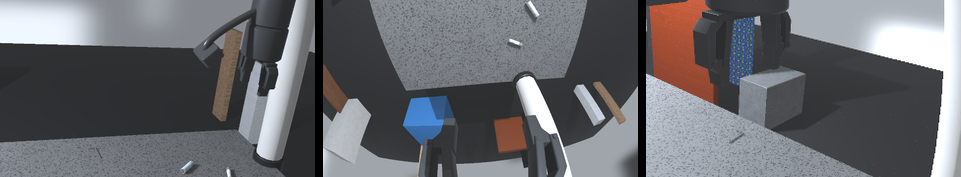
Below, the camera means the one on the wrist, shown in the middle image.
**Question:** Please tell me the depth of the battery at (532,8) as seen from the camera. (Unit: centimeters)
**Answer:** 29.3

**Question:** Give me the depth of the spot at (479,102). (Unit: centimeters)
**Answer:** 182.0

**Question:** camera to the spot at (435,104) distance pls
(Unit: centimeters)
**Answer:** 157.9

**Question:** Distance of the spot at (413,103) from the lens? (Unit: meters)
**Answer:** 1.596

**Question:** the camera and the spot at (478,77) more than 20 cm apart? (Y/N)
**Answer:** Y

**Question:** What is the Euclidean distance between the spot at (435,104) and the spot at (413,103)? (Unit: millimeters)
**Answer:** 316

